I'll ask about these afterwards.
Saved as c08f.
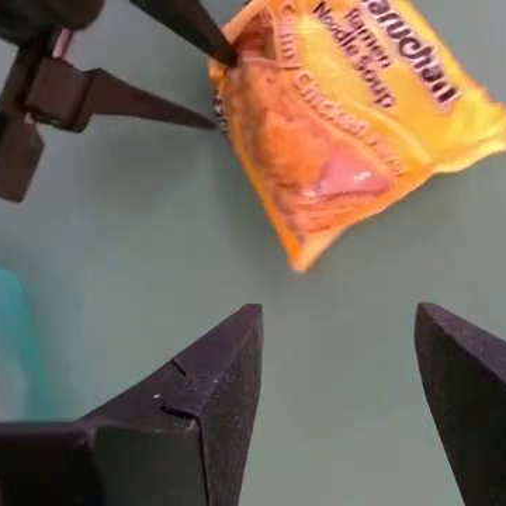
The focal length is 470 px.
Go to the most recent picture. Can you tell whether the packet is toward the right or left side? Right.
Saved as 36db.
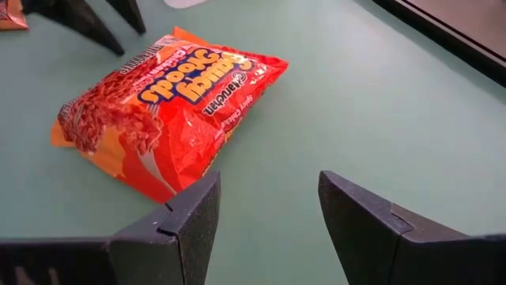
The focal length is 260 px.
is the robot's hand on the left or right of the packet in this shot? Right.
